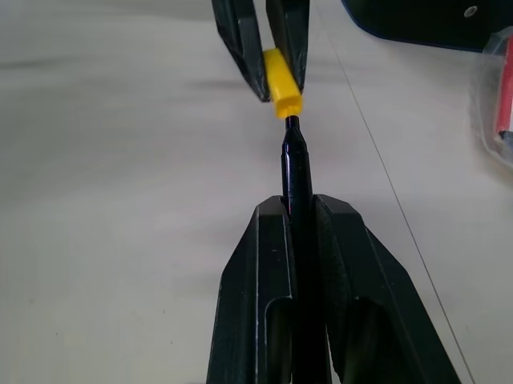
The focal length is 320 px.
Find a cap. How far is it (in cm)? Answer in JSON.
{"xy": [281, 82], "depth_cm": 12.1}
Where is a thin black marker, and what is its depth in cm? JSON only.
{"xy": [293, 172], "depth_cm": 9.8}
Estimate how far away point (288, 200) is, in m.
0.09
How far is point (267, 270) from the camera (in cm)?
6.2
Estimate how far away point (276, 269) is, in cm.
6.3
